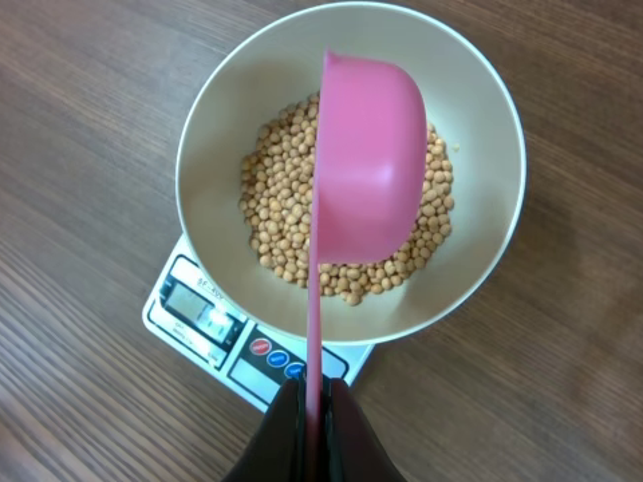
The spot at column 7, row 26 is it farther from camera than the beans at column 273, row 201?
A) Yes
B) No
A
